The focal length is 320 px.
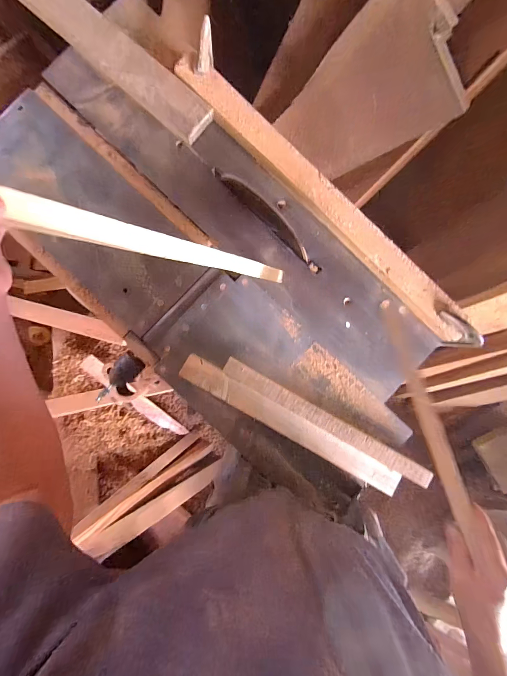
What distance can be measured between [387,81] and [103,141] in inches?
23.35

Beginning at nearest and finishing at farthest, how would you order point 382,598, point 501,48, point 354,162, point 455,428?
1. point 382,598
2. point 501,48
3. point 354,162
4. point 455,428

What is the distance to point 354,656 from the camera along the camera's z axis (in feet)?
0.731

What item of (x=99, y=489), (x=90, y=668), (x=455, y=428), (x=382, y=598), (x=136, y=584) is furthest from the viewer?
(x=455, y=428)

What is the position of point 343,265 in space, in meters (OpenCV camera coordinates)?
(0.178, -0.144, 0.627)

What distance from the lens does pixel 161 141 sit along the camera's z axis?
2.033 feet

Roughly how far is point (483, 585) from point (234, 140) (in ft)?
2.610

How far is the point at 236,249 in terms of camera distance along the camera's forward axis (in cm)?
63.3

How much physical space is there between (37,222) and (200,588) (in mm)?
377

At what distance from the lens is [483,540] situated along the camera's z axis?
16.56 inches

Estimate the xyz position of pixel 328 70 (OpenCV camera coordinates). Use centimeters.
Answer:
(16.9, -60.1, 71.1)

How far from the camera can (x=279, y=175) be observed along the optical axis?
60.1 cm

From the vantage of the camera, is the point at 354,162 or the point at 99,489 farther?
the point at 99,489

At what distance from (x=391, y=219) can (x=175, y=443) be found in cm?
107.9

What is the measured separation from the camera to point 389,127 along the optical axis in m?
0.710

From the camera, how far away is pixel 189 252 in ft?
1.498

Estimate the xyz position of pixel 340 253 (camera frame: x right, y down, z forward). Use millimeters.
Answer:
(173, -168, 627)

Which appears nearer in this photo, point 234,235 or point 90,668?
point 90,668

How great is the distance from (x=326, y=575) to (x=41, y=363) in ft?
4.597

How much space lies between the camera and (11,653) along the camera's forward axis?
188mm

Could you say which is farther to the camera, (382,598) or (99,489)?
(99,489)

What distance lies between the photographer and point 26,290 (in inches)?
48.37

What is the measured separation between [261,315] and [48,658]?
0.513 m
